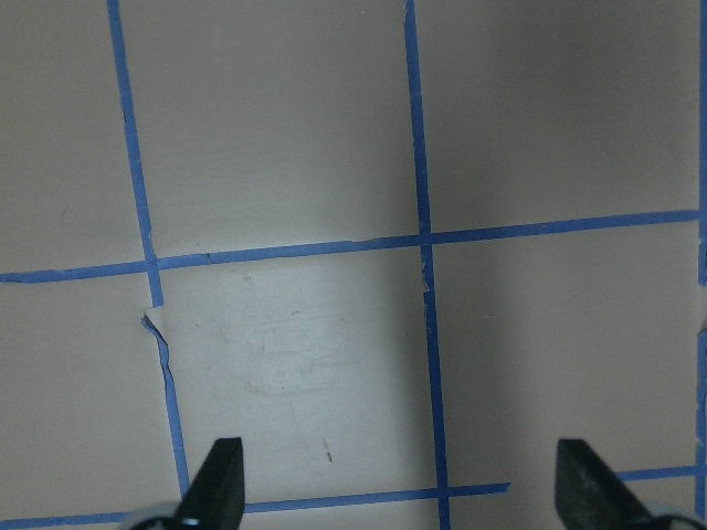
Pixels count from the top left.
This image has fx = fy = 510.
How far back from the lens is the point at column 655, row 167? 434 mm or so.
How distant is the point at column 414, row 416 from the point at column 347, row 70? That's roughly 310 mm.
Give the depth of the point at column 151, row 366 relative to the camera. 461 mm, roughly.
